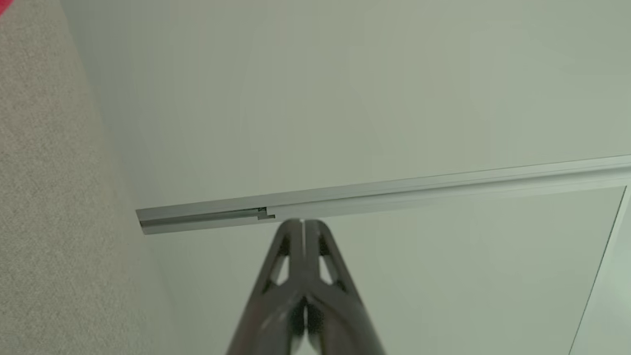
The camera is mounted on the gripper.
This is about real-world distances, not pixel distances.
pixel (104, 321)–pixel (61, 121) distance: 0.158 m
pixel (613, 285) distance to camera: 1.002 m
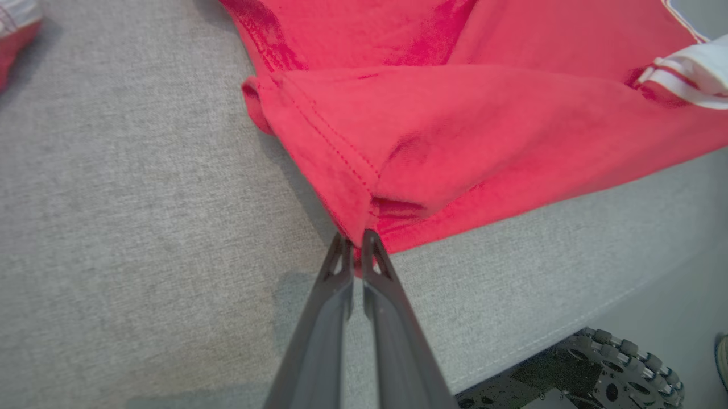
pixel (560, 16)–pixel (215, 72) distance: 0.237 m
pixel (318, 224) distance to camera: 0.135 m
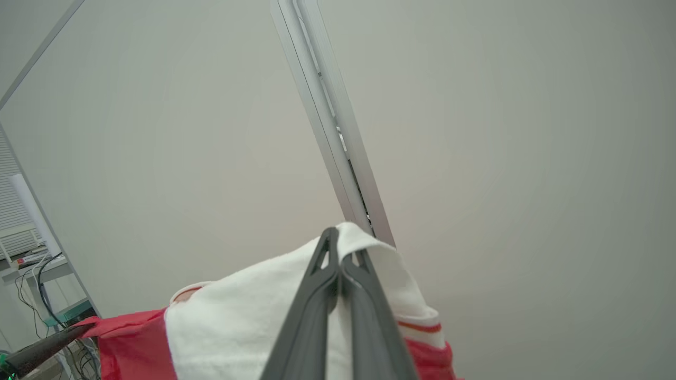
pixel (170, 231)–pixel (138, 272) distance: 0.230 m
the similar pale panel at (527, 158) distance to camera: 0.332 m
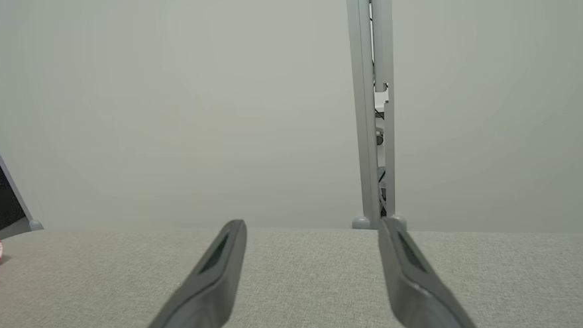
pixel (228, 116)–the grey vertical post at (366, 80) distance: 0.278 m
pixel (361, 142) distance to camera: 0.615 m
